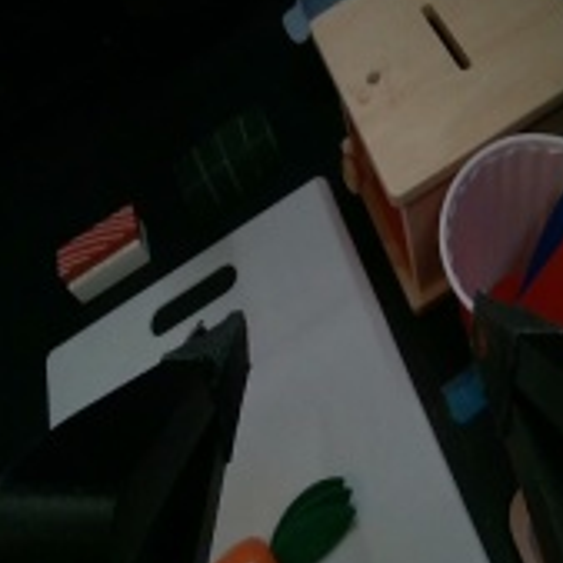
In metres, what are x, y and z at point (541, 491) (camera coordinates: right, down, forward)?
(0.055, 0.034, 0.107)

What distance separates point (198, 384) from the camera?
102 millimetres

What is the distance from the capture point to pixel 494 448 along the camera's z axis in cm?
34.5

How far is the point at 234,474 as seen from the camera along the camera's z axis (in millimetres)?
402

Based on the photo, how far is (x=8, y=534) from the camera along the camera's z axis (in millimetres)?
74

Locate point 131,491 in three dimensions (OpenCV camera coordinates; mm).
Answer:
(-20, 22, 75)

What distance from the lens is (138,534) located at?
0.077m

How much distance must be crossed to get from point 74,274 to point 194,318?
127mm

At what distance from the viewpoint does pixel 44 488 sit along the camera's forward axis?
0.249ft

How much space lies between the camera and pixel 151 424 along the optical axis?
0.088m

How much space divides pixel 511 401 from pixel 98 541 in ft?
0.297

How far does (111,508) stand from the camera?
2.87 inches

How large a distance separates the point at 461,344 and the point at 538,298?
0.091m
